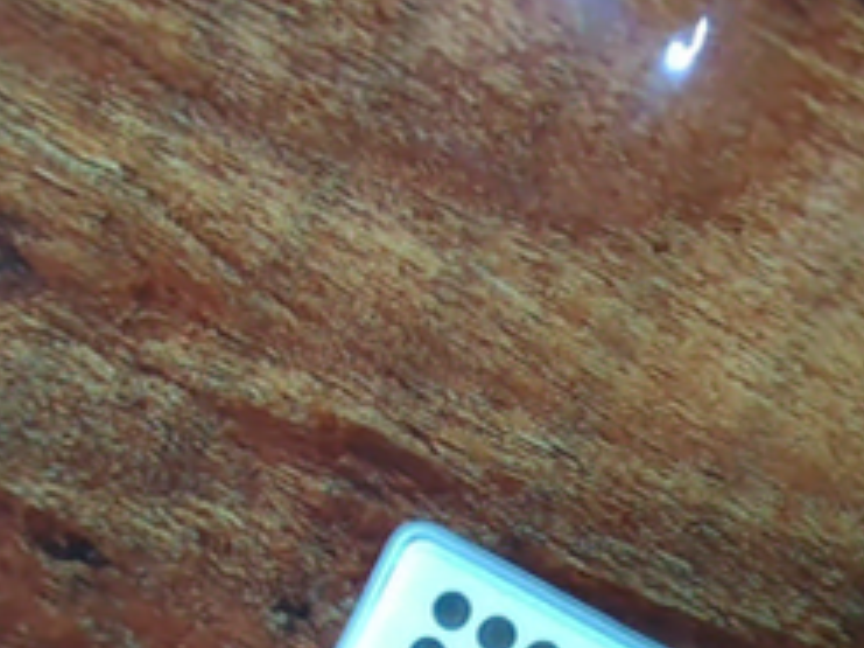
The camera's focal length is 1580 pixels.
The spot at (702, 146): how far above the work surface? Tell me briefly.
Its height is 0.0 inches.
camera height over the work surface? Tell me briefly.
The camera is at 14.9 inches.
